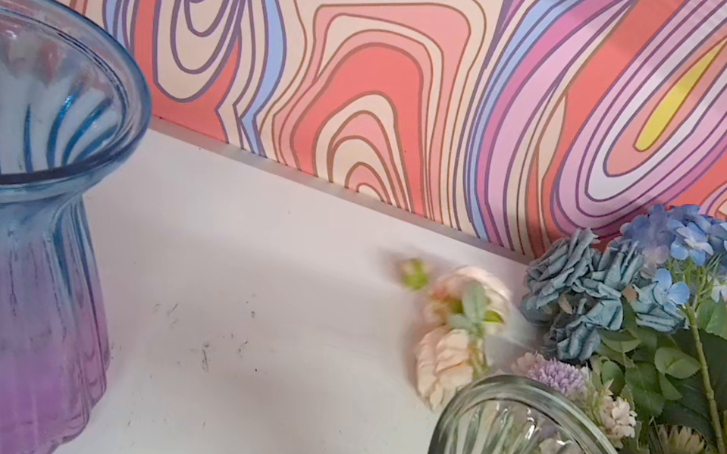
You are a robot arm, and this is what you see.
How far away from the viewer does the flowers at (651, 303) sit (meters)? Around 0.49 m.
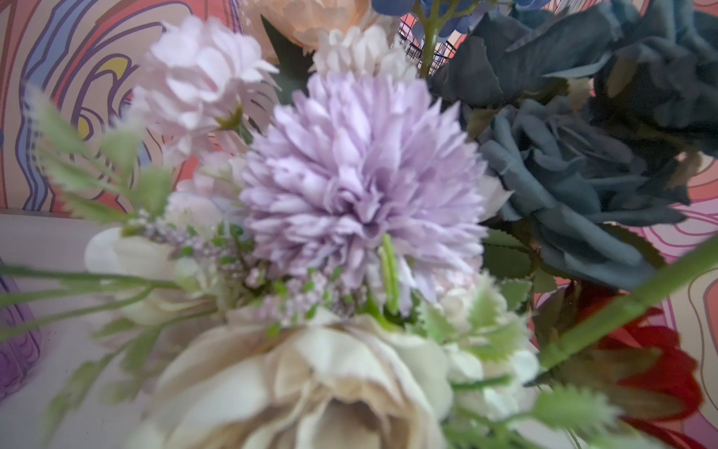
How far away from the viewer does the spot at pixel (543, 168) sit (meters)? Around 0.11 m.
